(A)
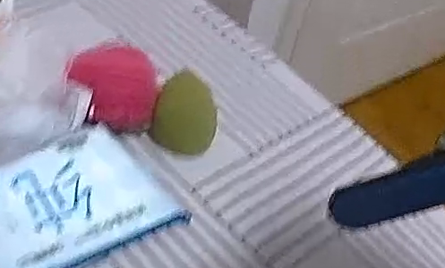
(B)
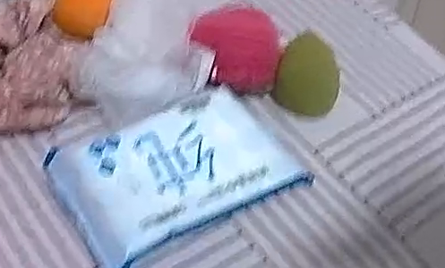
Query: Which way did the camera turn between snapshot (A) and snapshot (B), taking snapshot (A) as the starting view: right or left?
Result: left
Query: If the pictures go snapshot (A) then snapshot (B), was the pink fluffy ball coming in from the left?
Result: yes
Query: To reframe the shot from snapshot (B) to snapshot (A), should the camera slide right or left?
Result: right
